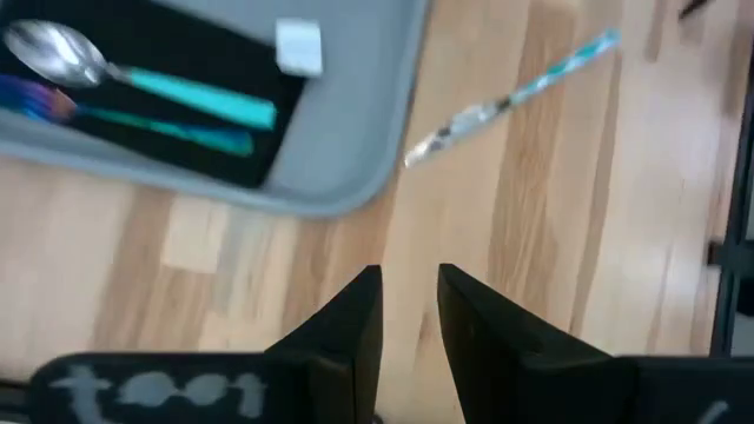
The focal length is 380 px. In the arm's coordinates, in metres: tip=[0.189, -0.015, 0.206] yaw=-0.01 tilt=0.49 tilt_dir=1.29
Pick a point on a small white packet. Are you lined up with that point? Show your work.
Small white packet: pixel (297, 48)
Where the gripper would land: (357, 268)
Offset right in the picture ~ -0.052 m
Offset up in the picture ~ 0.175 m
Picture right, in the arm's axes = (cos(yaw), sin(yaw)) = (cos(-0.01), sin(-0.01)) = (1.000, -0.010)
Picture up, in the arm's axes = (-sin(yaw), cos(yaw)) = (0.010, 1.000)
Move = offset right * picture right + offset up * picture up = -0.052 * (1.000, -0.010) + 0.175 * (0.010, 1.000) = (-0.050, 0.176) m
New position = tip + move = (0.189, -0.015) + (-0.050, 0.176) = (0.139, 0.161) m
Distance to move = sqrt((-0.050)**2 + 0.176**2) = 0.183 m
Lined up (within 0.02 m)? 0.183 >= 0.02, so no
